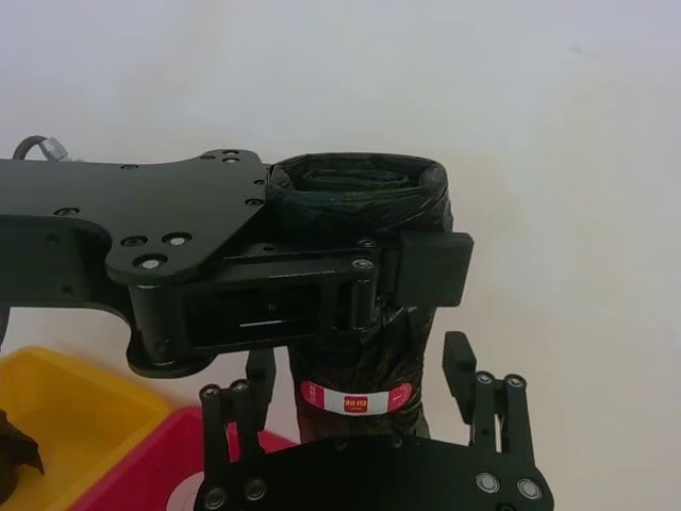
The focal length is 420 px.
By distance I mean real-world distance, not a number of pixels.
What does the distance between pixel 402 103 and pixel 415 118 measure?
0.037ft

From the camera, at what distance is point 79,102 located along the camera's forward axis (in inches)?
12.58

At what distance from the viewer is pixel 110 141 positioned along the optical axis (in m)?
0.322

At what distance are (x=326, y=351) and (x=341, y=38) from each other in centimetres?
19.0

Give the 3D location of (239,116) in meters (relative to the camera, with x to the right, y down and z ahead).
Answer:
(-0.068, -0.092, 0.276)

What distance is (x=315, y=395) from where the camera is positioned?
13.4cm

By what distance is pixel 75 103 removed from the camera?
0.321 meters

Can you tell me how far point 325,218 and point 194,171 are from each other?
52 mm

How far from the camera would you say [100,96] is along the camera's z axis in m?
0.310

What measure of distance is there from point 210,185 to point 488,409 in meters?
0.113

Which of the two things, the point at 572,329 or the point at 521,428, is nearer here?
the point at 521,428

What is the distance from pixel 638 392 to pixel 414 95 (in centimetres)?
21.7

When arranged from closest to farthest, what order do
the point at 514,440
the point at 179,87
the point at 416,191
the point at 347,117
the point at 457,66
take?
the point at 416,191, the point at 514,440, the point at 457,66, the point at 347,117, the point at 179,87

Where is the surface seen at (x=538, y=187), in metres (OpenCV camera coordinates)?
(0.107, -0.037, 0.228)

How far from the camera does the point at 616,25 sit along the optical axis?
19.2 cm

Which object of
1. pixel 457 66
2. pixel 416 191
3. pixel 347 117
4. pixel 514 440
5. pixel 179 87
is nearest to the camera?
pixel 416 191

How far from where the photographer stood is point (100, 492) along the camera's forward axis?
28.8 cm

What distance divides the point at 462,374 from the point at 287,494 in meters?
0.080

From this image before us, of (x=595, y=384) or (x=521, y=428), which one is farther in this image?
(x=595, y=384)

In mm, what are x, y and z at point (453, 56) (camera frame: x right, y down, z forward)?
(59, -105, 220)

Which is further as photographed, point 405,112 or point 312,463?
point 405,112

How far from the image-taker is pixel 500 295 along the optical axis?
25.5cm

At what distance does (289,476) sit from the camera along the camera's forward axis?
0.102 m
